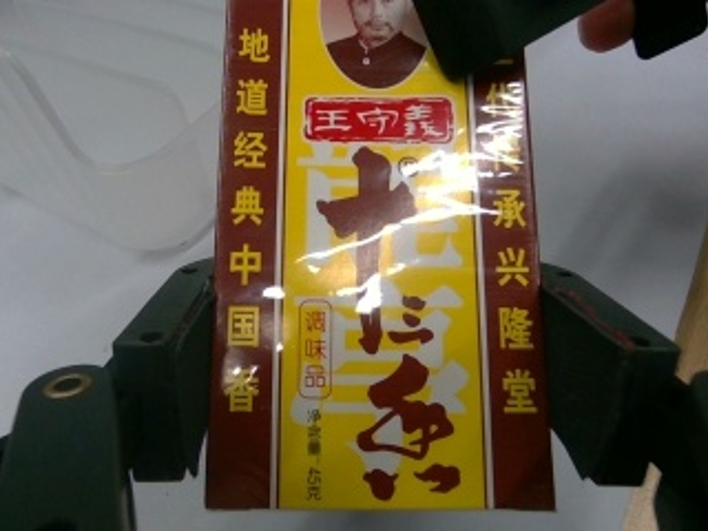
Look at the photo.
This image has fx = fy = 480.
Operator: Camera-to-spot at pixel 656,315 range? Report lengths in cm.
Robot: 17.3 centimetres
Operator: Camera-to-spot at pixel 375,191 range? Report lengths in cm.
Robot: 8.7 centimetres
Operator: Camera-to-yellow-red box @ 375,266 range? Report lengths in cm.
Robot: 8.4 centimetres
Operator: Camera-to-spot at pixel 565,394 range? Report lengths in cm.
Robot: 7.9 centimetres
